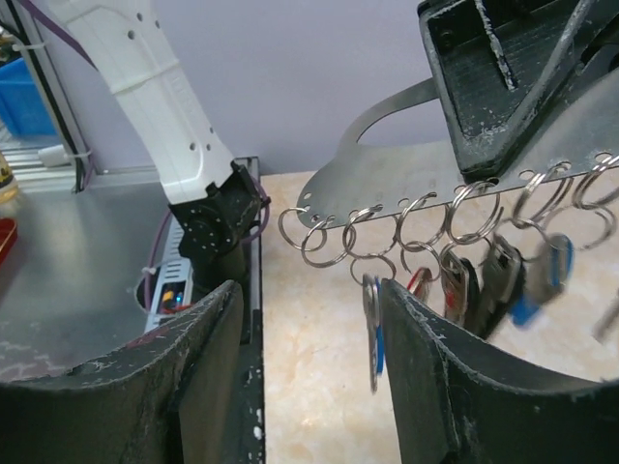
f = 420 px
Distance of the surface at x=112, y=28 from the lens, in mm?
About 336 mm
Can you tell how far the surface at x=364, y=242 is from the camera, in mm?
About 576 mm
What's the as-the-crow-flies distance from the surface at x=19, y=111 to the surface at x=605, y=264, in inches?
About 41.4 in
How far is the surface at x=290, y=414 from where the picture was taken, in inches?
About 15.4 in
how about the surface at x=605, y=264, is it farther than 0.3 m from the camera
Yep
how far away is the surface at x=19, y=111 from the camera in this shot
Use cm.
About 84.9 cm
